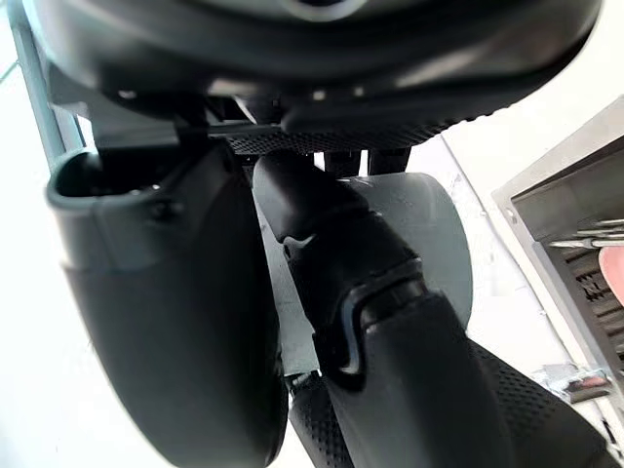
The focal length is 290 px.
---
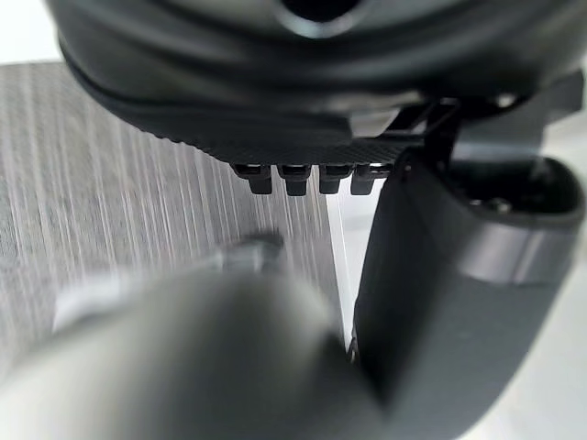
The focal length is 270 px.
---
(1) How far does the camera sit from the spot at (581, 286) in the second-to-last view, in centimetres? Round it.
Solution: 39
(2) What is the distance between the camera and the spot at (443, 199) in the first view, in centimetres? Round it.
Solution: 10
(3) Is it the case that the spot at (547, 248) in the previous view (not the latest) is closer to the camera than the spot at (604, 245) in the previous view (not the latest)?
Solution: No
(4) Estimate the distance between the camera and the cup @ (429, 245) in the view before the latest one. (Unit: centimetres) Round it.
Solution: 9
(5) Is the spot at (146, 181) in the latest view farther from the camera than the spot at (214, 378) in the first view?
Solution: Yes
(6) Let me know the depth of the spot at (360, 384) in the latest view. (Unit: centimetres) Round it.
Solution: 7
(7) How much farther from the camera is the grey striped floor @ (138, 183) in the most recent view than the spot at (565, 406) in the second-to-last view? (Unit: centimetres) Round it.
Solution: 48
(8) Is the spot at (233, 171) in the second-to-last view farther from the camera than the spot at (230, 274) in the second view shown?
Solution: No
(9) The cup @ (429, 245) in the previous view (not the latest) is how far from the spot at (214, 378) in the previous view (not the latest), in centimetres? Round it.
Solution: 7
